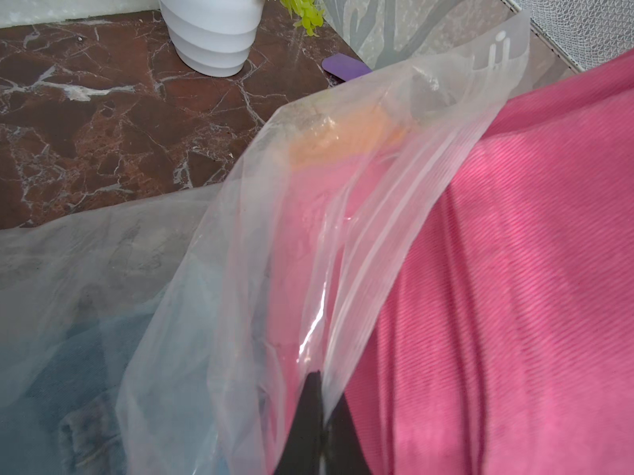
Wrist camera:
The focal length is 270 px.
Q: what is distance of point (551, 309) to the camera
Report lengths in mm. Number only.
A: 88
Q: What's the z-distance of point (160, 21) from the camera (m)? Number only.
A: 0.370
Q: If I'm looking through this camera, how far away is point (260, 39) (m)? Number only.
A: 0.427
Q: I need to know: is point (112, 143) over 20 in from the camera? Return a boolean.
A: False
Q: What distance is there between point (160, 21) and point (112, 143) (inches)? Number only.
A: 8.1
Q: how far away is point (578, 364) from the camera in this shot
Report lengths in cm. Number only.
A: 8.2
